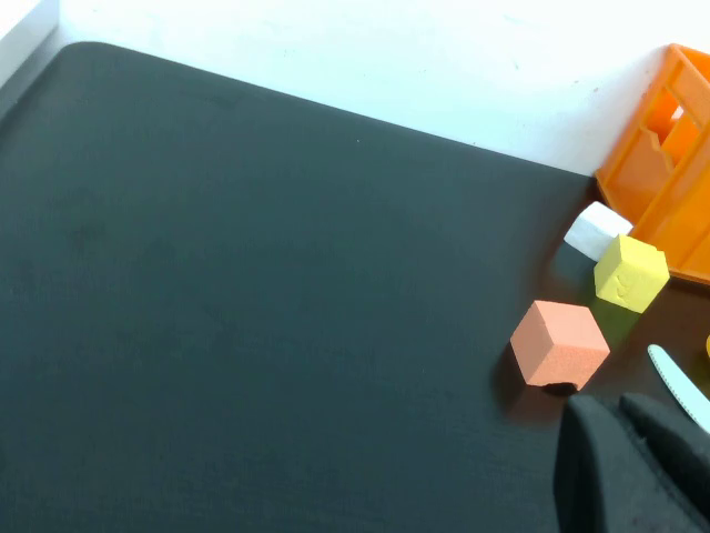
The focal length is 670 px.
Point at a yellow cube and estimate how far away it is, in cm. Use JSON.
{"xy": [632, 274], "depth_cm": 48.7}
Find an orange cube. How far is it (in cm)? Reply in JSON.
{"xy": [558, 343], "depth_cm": 38.6}
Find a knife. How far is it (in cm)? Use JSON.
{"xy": [686, 393], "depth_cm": 44.4}
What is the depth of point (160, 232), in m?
0.417
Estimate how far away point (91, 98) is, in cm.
51.0
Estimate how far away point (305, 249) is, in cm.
44.6
